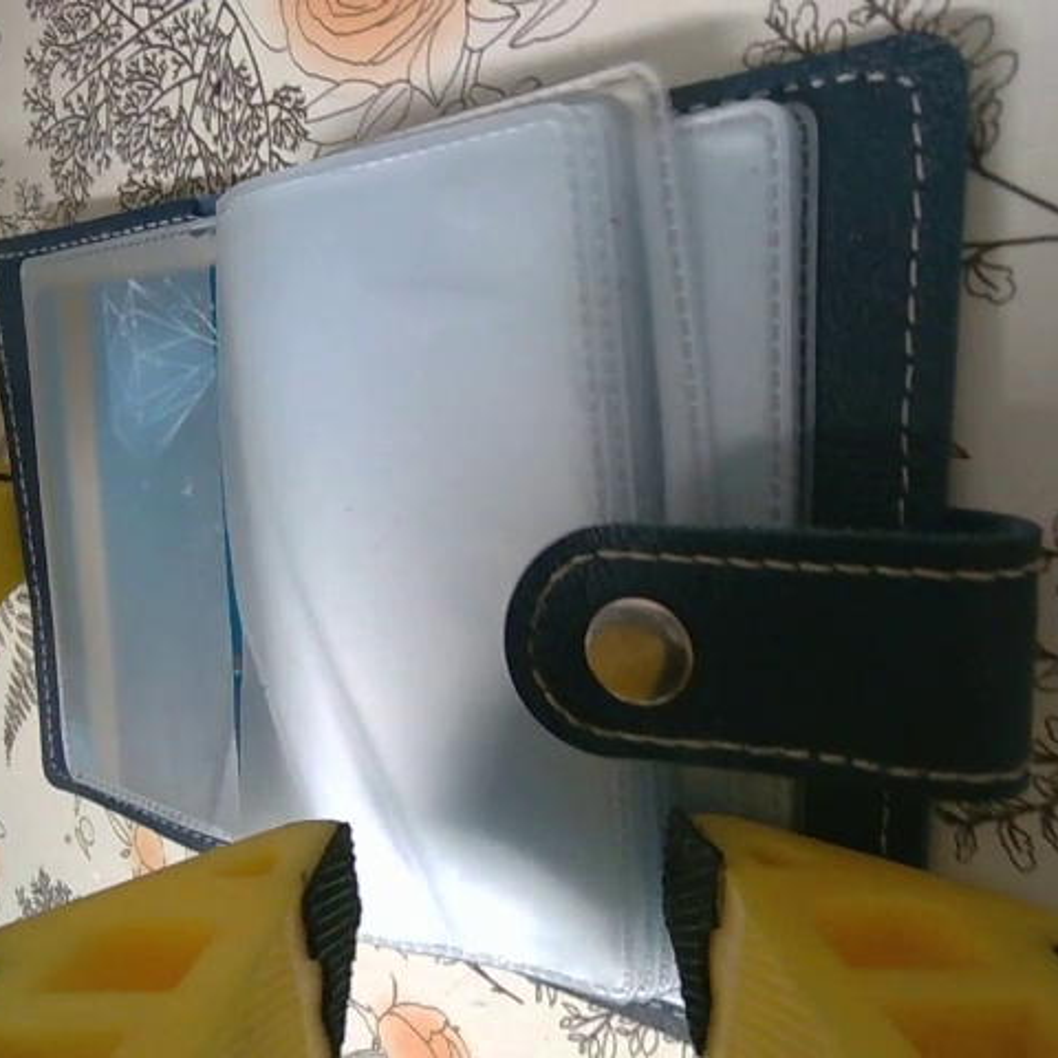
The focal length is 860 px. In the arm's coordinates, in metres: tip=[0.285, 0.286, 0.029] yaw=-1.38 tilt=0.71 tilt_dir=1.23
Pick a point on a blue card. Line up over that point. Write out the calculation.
Blue card: pixel (157, 419)
Where the gripper would land: (534, 844)
Offset right in the image ≈ -0.068 m
Offset up in the image ≈ 0.049 m
Image right, in the arm's axes = (cos(yaw), sin(yaw)) = (cos(-1.38), sin(-1.38)) = (0.190, -0.982)
Image up, in the arm's axes = (-sin(yaw), cos(yaw)) = (0.982, 0.190)
Move = offset right * image right + offset up * image up = -0.068 * (0.190, -0.982) + 0.049 * (0.982, 0.190) = (0.035, 0.076) m
New position = tip + move = (0.285, 0.286) + (0.035, 0.076) = (0.320, 0.362) m
Distance to move = sqrt(0.035^2 + 0.076^2) = 0.084 m
Lined up already (within 0.02 m)? 0.084 >= 0.02, so no
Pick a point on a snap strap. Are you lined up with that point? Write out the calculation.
Snap strap: pixel (785, 662)
Where the gripper would land: (534, 844)
Offset right in the image ≈ 0.029 m
Offset up in the image ≈ 0.026 m
Image right, in the arm's axes = (cos(yaw), sin(yaw)) = (cos(-1.38), sin(-1.38)) = (0.190, -0.982)
Image up, in the arm's axes = (-sin(yaw), cos(yaw)) = (0.982, 0.190)
Move = offset right * image right + offset up * image up = 0.029 * (0.190, -0.982) + 0.026 * (0.982, 0.190) = (0.031, -0.024) m
New position = tip + move = (0.285, 0.286) + (0.031, -0.024) = (0.316, 0.262) m
Distance to move = sqrt(0.031^2 + (-0.024)^2) = 0.039 m
Lined up (within 0.02 m)? 0.039 >= 0.02, so no
